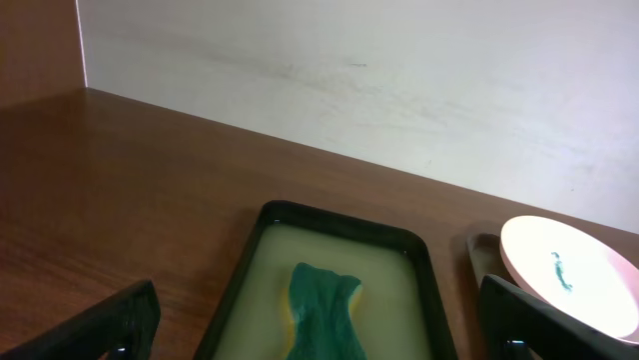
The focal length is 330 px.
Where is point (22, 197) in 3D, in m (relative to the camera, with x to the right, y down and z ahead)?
(-0.321, 0.017, 0.347)

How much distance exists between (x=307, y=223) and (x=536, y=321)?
0.327 m

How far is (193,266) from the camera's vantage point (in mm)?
317

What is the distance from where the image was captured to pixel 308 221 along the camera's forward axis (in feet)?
1.276

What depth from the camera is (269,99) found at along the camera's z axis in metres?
0.611

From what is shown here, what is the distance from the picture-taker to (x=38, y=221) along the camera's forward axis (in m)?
0.323

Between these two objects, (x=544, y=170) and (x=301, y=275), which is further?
(x=544, y=170)

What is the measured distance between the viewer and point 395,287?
1.125ft

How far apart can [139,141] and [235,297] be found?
346 millimetres

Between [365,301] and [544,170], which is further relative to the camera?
[544,170]

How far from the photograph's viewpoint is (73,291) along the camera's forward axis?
0.266m

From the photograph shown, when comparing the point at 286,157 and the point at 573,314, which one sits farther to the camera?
the point at 286,157

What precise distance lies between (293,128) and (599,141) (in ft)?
1.782

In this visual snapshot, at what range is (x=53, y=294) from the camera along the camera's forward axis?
10.23 inches

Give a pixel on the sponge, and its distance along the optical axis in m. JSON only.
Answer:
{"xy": [321, 306], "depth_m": 0.273}

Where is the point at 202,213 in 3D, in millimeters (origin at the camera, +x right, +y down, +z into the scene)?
(-142, 38, 390)

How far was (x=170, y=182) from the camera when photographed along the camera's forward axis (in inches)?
16.99

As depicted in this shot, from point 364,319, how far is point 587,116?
20.95 inches
